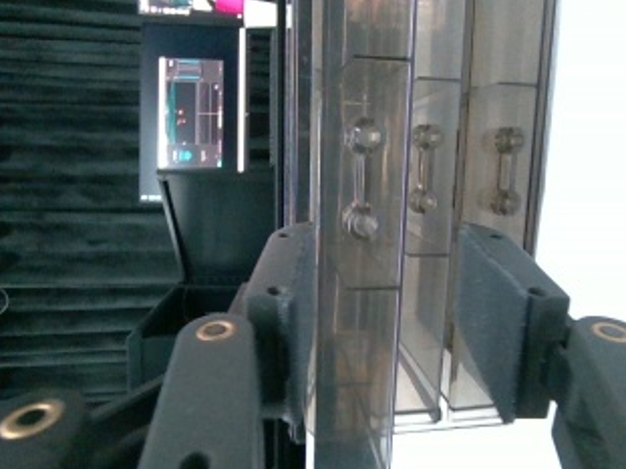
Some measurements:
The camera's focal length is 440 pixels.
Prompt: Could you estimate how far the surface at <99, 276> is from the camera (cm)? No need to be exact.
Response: 187 cm

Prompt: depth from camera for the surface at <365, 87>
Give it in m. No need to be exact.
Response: 0.11 m

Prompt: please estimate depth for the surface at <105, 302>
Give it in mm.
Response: 1891 mm

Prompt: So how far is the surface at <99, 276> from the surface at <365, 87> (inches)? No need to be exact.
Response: 78 in

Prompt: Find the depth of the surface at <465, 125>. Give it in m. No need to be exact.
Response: 0.17 m

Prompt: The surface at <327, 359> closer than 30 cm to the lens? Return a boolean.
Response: true

